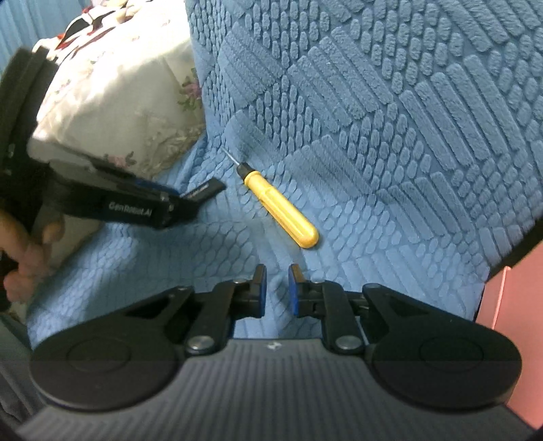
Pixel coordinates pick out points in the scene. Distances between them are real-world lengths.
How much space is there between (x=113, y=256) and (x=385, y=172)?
9.88 inches

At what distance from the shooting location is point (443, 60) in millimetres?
90

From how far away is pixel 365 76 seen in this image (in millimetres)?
127

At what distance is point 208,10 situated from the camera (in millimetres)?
161

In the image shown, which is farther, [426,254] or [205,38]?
[205,38]

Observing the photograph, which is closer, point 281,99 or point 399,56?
point 399,56

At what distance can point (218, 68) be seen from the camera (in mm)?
206

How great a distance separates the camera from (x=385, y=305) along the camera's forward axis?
7.4 cm

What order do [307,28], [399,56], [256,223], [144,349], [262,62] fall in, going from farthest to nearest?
[256,223], [262,62], [307,28], [399,56], [144,349]

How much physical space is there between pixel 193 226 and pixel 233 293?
0.480ft

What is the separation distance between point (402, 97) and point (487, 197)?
0.243 ft

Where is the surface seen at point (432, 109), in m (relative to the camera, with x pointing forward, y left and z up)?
(0.109, -0.085, 0.059)

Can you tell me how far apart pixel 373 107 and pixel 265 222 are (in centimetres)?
12.6

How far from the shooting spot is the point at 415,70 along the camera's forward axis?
105mm

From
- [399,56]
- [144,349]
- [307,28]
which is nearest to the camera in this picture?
[144,349]

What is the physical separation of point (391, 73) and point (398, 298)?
0.12 meters

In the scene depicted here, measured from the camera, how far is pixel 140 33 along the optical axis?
7.71 inches

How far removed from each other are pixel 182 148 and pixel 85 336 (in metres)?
0.27

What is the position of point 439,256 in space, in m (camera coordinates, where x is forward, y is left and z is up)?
(0.136, -0.106, -0.025)

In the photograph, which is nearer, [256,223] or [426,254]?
[426,254]

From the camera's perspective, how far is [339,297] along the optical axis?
8.4cm

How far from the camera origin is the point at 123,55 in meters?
0.18

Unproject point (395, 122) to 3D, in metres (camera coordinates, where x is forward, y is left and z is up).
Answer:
(0.128, -0.070, 0.056)
